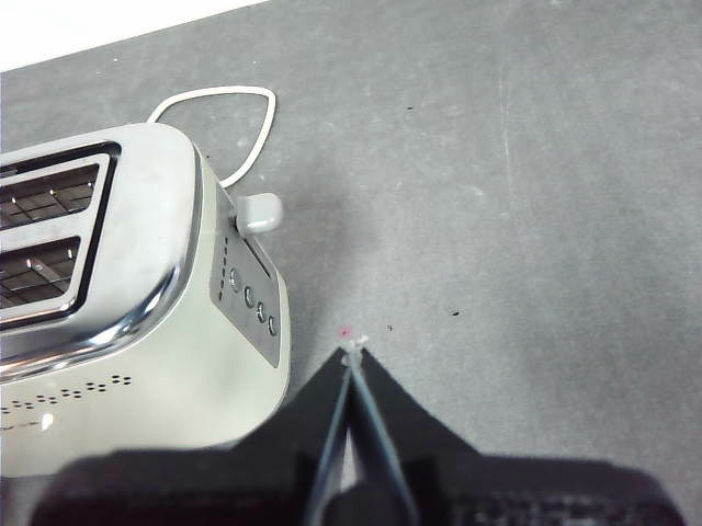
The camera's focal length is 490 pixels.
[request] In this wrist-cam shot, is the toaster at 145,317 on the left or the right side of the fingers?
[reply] Left
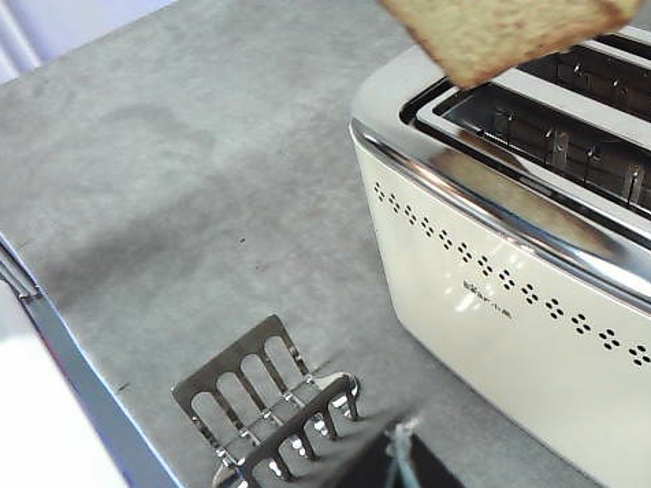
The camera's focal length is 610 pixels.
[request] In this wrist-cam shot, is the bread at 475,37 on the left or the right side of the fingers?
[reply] Right
